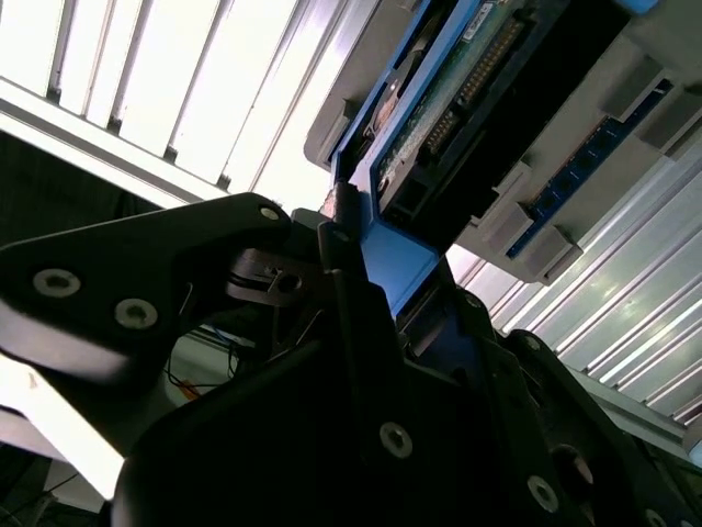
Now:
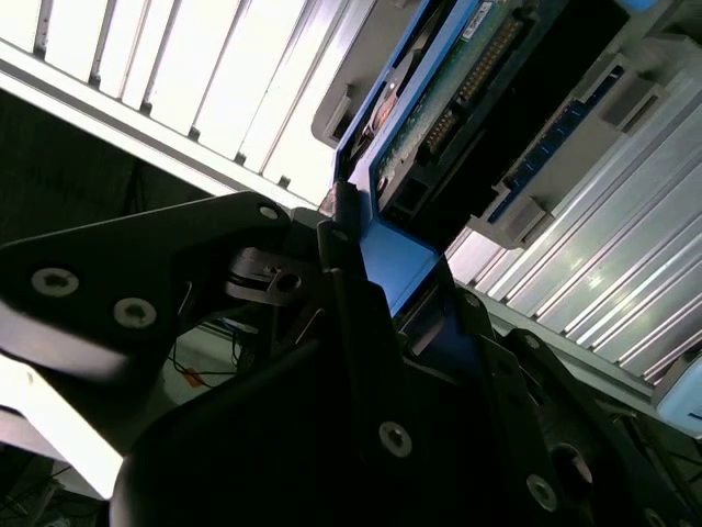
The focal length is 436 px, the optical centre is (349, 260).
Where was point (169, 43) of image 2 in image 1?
[138, 51]
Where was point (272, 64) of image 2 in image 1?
[258, 75]
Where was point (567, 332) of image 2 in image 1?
[590, 369]
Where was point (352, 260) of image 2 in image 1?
on the gripper
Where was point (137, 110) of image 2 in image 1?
[104, 128]
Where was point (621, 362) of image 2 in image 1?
[648, 401]
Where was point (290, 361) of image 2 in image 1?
on the gripper
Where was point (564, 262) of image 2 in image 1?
[592, 293]
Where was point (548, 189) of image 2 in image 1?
[575, 216]
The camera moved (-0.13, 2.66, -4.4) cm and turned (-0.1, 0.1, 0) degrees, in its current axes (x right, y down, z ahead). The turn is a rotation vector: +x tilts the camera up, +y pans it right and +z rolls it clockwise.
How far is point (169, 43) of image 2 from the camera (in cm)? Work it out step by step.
Same point in image 1: (138, 51)
Lens distortion: small
With the camera's turn undone = (138, 51) rotated by (0.1, -0.1, 0) degrees = (137, 50)
Parallax in x = 137 - 169 = -32 px
Pixels from centre = 137 - 349 = -212 px
Depth = (focal length * move right - pixels from centre * move ahead) / parallax = (436 * (-0.13) - (-212) * (-4.4)) / (-32) = (-56.68 - 932.8) / (-32) = -989.48 / (-32) = 30.9 cm
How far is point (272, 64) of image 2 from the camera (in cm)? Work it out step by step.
Same point in image 1: (258, 75)
Lens distortion: small
With the camera's turn undone = (258, 75) rotated by (0.1, -0.1, 0) degrees = (257, 74)
Parallax in x = 257 - 272 = -15 px
Pixels from centre = 257 - 349 = -92 px
Depth = (focal length * move right - pixels from centre * move ahead) / parallax = (436 * (-0.13) - (-92) * (-4.4)) / (-15) = (-56.68 - 404.8) / (-15) = -461.48 / (-15) = 30.8 cm
